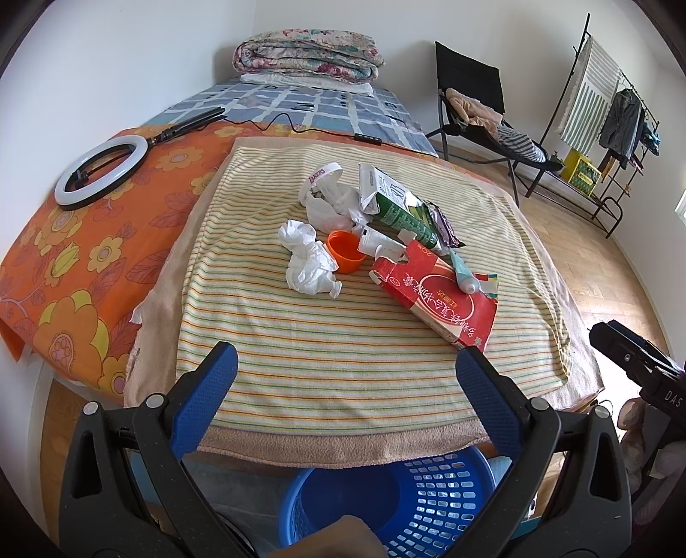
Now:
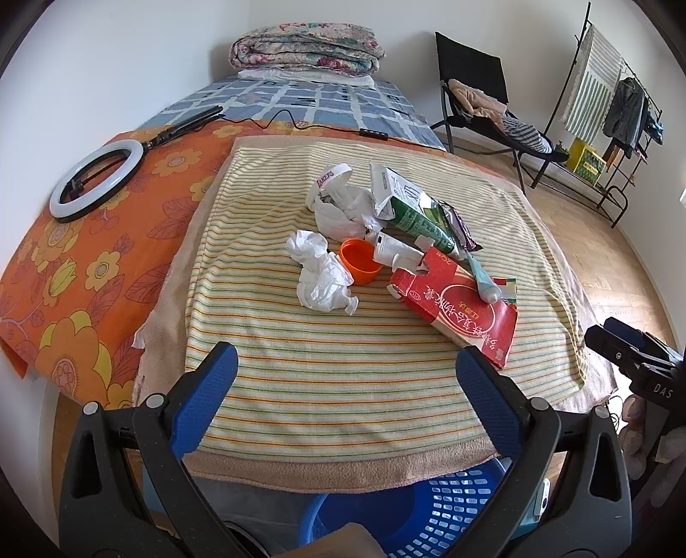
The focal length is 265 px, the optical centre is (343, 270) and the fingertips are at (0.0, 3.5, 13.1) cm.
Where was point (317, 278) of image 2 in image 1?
[304, 263]
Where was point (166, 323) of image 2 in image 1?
[164, 301]
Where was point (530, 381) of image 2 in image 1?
[510, 372]
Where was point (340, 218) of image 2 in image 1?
[329, 212]
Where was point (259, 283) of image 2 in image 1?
[251, 267]
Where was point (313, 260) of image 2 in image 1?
[301, 247]
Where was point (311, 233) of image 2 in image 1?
[302, 224]
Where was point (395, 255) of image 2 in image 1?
[379, 246]
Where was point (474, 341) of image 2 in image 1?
[452, 327]
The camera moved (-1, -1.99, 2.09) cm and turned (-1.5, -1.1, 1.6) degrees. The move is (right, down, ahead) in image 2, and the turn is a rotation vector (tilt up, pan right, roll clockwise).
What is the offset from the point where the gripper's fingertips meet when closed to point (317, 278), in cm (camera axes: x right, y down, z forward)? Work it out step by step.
In image 1: (304, 263)
Lens distortion: small
Without the rotation = (304, 263) rotated by (1.5, 1.1, -1.6) degrees = (309, 257)
Disparity in y = 257 - 278 = -21 px
Pixels from centre = 257 - 270 = -13 px
Depth = (focal length × move down - pixels from centre × move ahead) / disparity = (265 × (-1.99) - (-13) × 2.09) / (-21) = (-527.35 - (-27.17)) / (-21) = -500.18 / (-21) = 23.8 cm
Right of the camera = (x - centre x) × depth / focal length = (317 - 343) × 23.8 / 265 = -2.3 cm
Down from the camera = (y - centre y) × depth / focal length = (278 - 270) × 23.8 / 265 = 0.7 cm
Offset = (right, down, depth) - fingertips = (-2.3, 0.7, 23.8) - (0.0, 3.5, 13.1) = (-2.3, -2.8, 10.7) cm
Between the fingers? no
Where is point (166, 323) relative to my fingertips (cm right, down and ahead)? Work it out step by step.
In image 1: (164, 301)
Lens distortion: too large to triangulate
Depth by eye ≈ 20.2 cm
Right of the camera ≈ -16.4 cm
Down from the camera ≈ 4.9 cm
Offset = (right, down, depth) - fingertips = (-16.4, 4.9, 20.2) - (0.0, 3.5, 13.1) = (-16.4, 1.4, 7.1) cm
Between the fingers? no
